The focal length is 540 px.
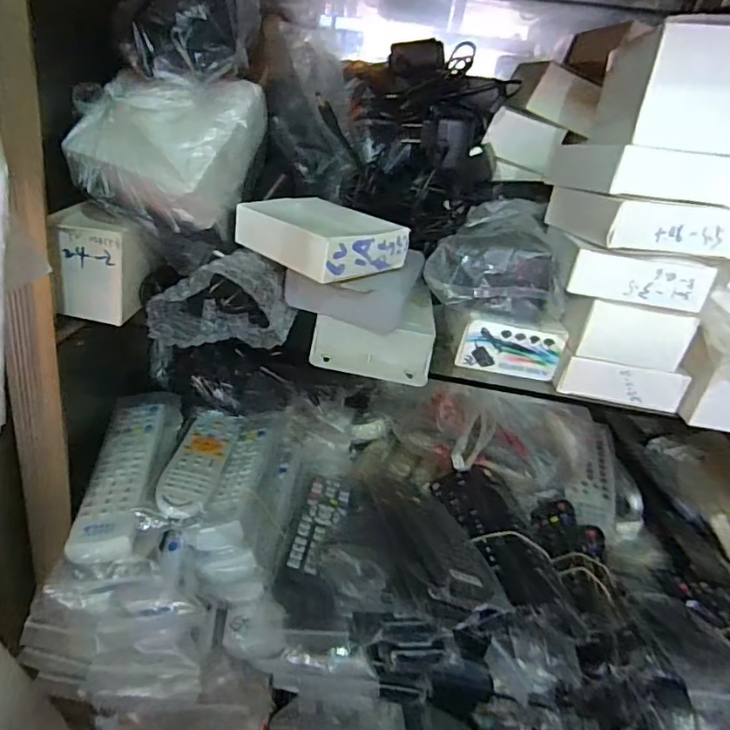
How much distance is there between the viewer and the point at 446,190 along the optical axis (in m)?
0.447

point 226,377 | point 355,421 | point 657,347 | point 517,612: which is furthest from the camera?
point 355,421

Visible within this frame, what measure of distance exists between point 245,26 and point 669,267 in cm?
31.4

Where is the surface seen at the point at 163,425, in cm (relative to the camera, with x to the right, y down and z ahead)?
(-20.0, 5.7, 50.8)

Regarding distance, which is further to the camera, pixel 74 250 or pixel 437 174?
pixel 437 174

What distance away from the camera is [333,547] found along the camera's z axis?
17.55 inches

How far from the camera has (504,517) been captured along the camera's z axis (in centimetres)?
51.3

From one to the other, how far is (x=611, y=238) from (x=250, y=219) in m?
0.228

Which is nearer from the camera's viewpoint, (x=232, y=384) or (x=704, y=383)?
(x=704, y=383)

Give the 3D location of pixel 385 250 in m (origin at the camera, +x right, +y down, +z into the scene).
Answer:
(0.010, -0.077, 0.354)

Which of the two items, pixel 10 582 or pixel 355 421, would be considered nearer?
pixel 10 582

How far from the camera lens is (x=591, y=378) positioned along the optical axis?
1.305ft

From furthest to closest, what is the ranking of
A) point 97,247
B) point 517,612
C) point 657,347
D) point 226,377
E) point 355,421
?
1. point 355,421
2. point 226,377
3. point 517,612
4. point 657,347
5. point 97,247

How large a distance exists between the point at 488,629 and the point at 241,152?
39.8cm

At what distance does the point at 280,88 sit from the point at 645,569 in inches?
22.47

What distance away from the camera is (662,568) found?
601 mm

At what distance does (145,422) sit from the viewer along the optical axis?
0.501 metres

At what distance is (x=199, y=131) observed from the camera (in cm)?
34.4

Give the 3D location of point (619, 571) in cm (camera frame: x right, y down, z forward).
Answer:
(24.6, 20.2, 60.4)

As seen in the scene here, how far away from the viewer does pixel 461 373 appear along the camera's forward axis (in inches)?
16.20

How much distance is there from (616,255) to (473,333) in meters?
0.100

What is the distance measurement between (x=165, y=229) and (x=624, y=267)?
0.296 meters

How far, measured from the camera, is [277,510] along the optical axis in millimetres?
495
